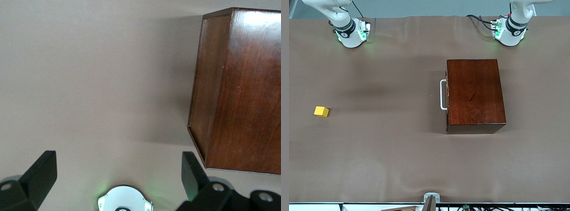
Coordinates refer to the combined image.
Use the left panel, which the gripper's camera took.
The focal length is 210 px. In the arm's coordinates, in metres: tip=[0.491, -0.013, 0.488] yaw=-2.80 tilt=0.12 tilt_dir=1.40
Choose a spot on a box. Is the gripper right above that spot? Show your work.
Box: at (258, 91)
Going straight down, the gripper lands at: (138, 71)
Gap right in the image ~ 0.249 m
Gap up in the image ~ -0.013 m
Image right, in the arm's axes = (cos(yaw), sin(yaw)) = (cos(-2.80), sin(-2.80)) = (-0.942, -0.335)
Image up, in the arm's axes = (-sin(yaw), cos(yaw)) = (0.335, -0.942)
Move = gap right * image right + gap up * image up = 0.249 * (-0.942, -0.335) + (-0.013) * (0.335, -0.942) = (-0.239, -0.071) m
Target = tip + move = (0.491, -0.013) + (-0.239, -0.071) = (0.252, -0.084) m
Length of the move = sqrt((-0.239)**2 + (-0.071)**2) = 0.249 m
Lined up (within 0.02 m)? 0.249 >= 0.02, so no
